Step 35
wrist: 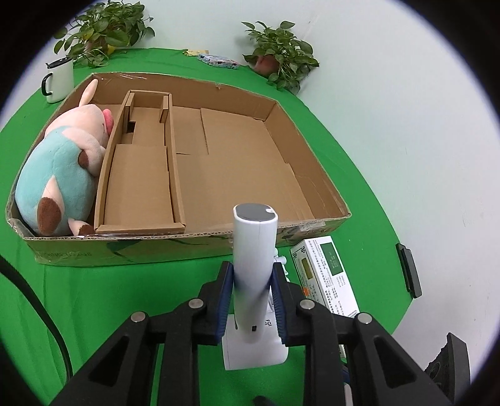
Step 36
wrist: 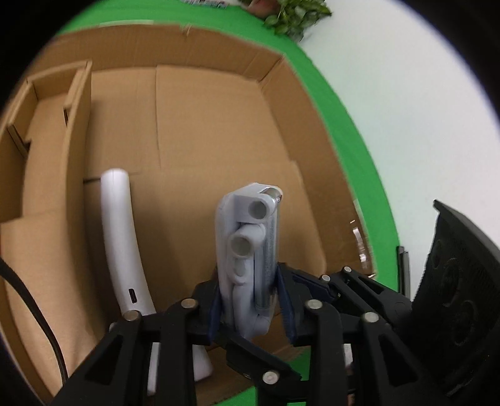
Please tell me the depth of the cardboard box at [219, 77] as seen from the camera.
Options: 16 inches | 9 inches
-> 9 inches
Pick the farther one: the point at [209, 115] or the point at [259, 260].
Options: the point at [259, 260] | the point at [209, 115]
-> the point at [209, 115]
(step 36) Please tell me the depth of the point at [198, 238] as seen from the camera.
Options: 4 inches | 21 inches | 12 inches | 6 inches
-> 6 inches
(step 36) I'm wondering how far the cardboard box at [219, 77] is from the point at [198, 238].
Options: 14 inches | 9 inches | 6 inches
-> 9 inches
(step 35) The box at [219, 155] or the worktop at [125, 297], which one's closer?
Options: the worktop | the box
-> the worktop
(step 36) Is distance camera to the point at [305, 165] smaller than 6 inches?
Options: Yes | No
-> No
